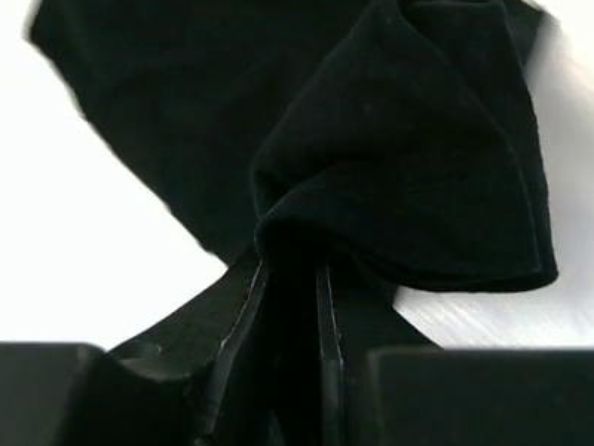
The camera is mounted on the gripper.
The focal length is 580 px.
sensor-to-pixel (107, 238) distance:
0.39 m
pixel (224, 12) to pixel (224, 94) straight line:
0.04 m
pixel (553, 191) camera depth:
0.26 m
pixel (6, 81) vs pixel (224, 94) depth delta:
0.12 m
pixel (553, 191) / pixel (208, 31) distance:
0.19 m
